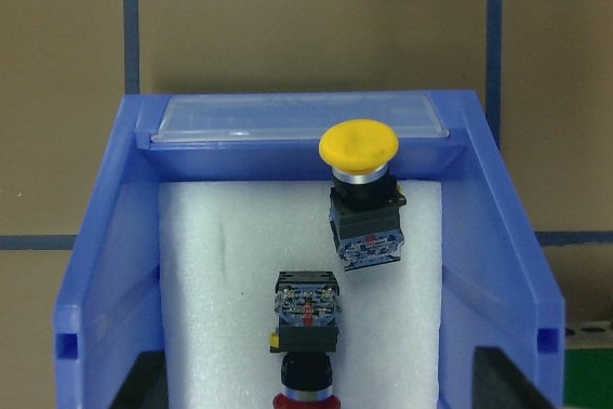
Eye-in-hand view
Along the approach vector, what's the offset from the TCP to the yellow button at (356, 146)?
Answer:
approximately 9.2cm
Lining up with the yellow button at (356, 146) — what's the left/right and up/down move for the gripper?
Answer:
2.6cm right, then 6.5cm up
